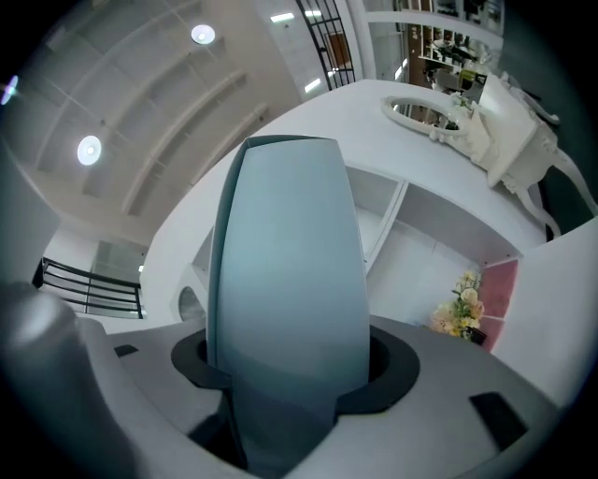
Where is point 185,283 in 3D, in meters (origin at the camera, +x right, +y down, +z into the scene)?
(-0.528, 0.208, 0.543)

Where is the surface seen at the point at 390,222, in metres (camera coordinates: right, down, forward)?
(0.257, -0.048, 0.352)

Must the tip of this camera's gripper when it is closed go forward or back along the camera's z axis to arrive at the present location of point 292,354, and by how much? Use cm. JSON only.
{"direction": "back", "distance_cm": 4.2}

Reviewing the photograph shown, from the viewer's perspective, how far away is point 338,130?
0.868 metres

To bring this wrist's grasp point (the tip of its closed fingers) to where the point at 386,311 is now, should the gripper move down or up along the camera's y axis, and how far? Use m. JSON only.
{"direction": "down", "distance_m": 0.230}

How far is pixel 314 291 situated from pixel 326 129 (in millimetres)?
1232

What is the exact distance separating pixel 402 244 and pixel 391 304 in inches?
9.99

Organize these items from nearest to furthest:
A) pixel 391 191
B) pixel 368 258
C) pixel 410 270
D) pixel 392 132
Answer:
pixel 368 258 → pixel 391 191 → pixel 410 270 → pixel 392 132

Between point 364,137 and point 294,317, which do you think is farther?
point 364,137

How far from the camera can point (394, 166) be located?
63.8cm

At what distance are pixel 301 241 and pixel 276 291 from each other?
31 millimetres

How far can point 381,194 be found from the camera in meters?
0.465

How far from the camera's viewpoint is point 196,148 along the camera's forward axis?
10.149 feet

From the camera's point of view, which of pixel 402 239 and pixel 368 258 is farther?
pixel 402 239

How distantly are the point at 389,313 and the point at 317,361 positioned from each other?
577 millimetres

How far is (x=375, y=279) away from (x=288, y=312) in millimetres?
571

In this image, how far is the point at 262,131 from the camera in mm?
1275

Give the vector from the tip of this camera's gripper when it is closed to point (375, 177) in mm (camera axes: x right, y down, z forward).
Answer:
(266, -262, 311)

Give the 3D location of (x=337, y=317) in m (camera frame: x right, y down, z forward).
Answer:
(0.021, 0.042, 0.069)

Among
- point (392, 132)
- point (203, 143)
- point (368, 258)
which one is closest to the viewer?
point (368, 258)

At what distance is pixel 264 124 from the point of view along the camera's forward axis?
145.60 inches

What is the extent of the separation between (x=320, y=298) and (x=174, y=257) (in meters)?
1.592

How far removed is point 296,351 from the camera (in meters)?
0.065

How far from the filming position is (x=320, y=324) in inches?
2.70

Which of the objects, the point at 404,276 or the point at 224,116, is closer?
the point at 404,276

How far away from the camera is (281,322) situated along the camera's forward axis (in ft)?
0.228

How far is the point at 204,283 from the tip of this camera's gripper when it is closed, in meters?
0.598
